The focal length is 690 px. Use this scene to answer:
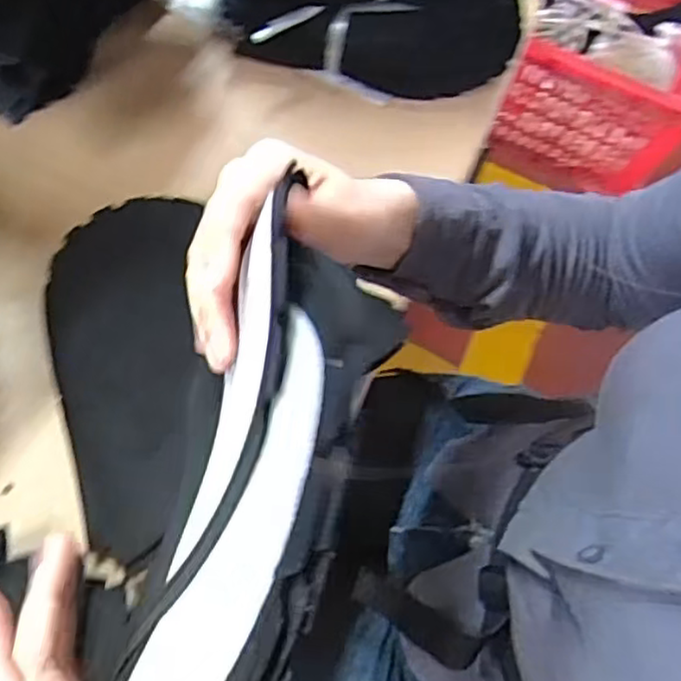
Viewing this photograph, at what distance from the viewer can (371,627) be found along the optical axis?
58.4 cm

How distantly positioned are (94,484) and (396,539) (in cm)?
24.3

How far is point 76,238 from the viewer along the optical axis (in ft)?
1.645

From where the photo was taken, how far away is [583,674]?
0.306m

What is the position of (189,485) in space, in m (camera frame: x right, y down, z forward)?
(-0.102, 0.093, 0.457)

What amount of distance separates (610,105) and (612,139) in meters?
0.050

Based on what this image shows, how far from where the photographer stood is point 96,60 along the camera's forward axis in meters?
0.580

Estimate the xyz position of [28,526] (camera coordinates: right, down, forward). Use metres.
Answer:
(-0.207, 0.121, 0.443)

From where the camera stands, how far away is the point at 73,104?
1.831 ft

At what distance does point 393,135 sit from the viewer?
0.620 m

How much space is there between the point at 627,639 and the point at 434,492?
0.881ft

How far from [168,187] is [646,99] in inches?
22.48

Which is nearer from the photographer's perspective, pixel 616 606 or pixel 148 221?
pixel 616 606

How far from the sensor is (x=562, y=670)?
0.327 meters

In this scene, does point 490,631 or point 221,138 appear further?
point 221,138

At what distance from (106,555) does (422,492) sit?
0.824 ft

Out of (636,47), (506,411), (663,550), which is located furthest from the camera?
(636,47)

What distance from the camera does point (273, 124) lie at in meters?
0.594

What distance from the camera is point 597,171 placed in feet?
3.053

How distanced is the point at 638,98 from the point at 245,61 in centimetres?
46.7

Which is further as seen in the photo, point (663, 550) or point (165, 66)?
point (165, 66)

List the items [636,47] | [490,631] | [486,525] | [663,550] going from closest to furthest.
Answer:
[663,550] → [490,631] → [486,525] → [636,47]

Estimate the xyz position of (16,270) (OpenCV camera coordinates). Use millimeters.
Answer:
(-258, -55, 509)
